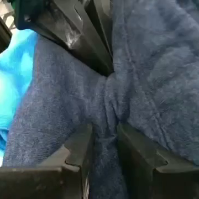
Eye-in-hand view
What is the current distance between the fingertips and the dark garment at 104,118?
~1 centimetre

